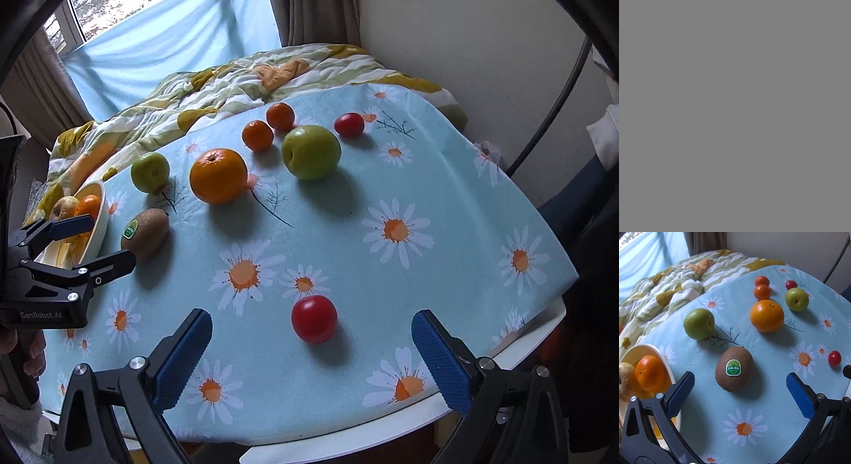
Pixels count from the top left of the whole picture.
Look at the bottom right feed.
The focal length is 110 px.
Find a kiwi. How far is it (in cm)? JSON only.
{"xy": [734, 368], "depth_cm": 13.1}
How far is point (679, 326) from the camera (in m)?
0.201
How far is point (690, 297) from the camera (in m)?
0.414
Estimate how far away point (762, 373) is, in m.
0.163
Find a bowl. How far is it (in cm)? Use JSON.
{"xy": [666, 363], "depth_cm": 13.0}
